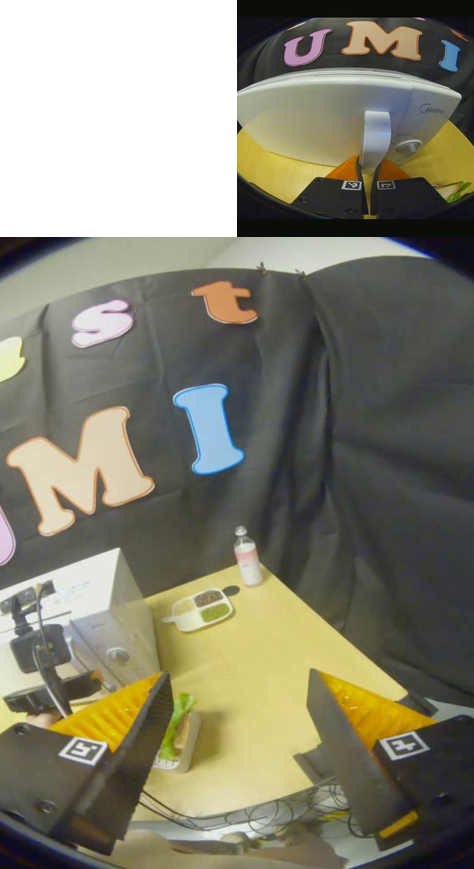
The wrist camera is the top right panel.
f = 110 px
> Please compare the white microwave at [329, 108] and the dial at [408, 147] and say which is nearer to the camera. Reply in plain English.
Of the white microwave at [329, 108] and the dial at [408, 147], the camera is closer to the white microwave.
> Any idea how far the white microwave at [329, 108] is from the dial at [408, 147] in inches? Reply in plain English.
As the crow flies, the white microwave at [329, 108] to the dial at [408, 147] is 4.8 inches.
> Am I right that the point at [377, 112] is closer to the camera than the point at [324, 161], or not?
yep
> Farther one, the point at [388, 85] or the point at [306, 146]? Reply in plain English.
Comparing how far the point at [388, 85] and the point at [306, 146] are from the camera, the farther is the point at [306, 146].
